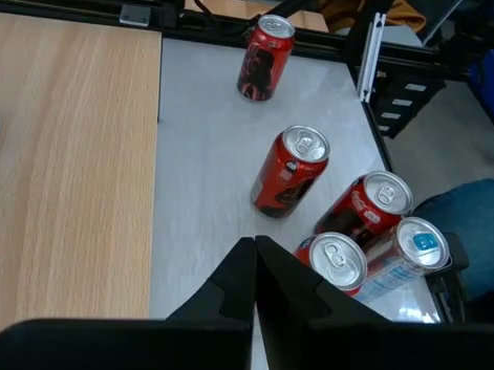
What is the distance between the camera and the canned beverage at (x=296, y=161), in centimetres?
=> 36.0 cm
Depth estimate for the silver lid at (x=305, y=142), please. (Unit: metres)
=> 0.373 m
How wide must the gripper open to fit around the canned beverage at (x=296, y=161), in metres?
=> 0.059 m
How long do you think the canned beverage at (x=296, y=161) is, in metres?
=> 0.120 m
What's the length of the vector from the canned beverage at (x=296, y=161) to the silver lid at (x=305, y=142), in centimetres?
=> 2.9 cm
